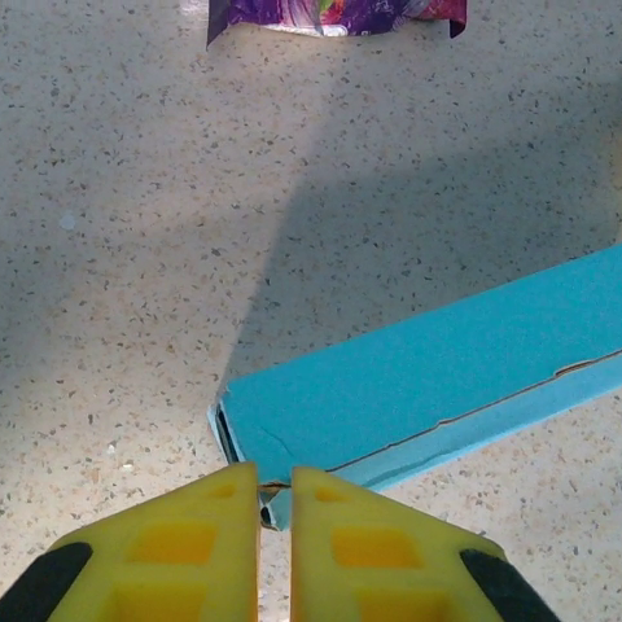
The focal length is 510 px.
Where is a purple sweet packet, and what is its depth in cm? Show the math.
Location: (318, 18)
Edges: (209, 22), (464, 22)
Size in the image = 464 - 209 = 255 px
Real size ≈ 13.7 cm
Distance from the camera = focal length · real size / size in the image = 510 · 13.7 / 255 = 27.4 cm
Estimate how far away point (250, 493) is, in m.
0.078
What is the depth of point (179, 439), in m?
0.229
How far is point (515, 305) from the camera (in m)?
0.133
